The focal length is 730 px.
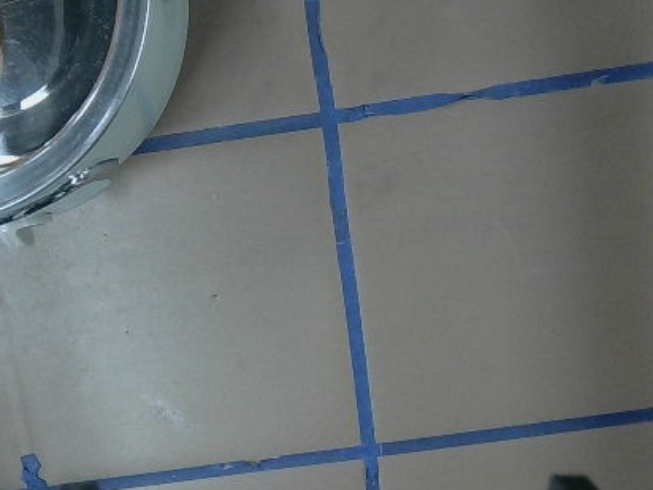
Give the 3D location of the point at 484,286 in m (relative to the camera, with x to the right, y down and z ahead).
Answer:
(0.107, 0.028, 0.509)

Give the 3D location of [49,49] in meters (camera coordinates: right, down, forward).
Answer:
(-0.168, -0.118, 0.431)

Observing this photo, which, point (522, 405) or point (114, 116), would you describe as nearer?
point (114, 116)

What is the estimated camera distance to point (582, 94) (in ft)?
1.599

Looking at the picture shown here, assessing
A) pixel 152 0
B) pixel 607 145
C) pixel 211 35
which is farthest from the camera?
pixel 607 145

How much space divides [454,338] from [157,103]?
26.0 cm

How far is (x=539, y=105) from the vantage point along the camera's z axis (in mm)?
487

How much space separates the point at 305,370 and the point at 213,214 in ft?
0.413

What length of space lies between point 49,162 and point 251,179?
0.514ft

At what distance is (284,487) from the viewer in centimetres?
52.9

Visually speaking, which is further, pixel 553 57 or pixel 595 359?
pixel 595 359

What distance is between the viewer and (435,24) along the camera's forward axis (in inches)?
18.61

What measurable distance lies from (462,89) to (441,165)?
0.051m

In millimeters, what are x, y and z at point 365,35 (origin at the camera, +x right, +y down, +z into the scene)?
(25, -135, 471)

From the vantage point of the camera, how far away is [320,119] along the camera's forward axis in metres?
0.480

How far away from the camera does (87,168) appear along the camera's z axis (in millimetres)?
368

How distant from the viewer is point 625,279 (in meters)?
0.513

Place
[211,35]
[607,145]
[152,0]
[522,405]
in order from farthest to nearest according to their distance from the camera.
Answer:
[522,405], [607,145], [211,35], [152,0]

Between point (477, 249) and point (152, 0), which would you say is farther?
point (477, 249)

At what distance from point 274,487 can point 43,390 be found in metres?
0.178

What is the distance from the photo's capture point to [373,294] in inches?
19.88

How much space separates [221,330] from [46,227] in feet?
0.451

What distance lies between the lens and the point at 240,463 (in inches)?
20.61
